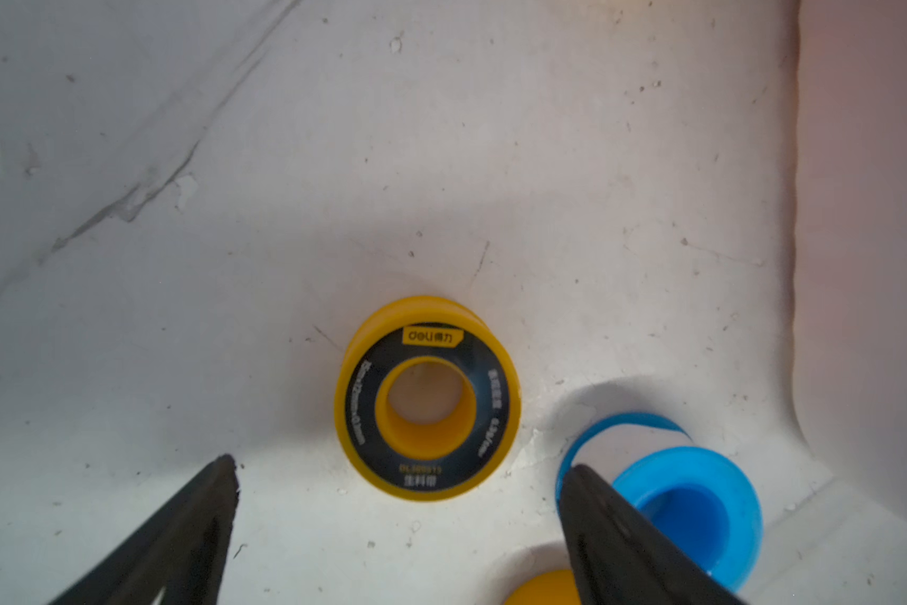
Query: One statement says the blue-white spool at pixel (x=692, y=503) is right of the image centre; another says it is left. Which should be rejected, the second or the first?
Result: The second.
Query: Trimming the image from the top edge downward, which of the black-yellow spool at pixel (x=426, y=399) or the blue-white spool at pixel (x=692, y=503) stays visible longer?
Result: The blue-white spool.
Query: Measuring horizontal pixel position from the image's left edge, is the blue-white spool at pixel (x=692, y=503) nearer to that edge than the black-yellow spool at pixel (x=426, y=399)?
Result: No.
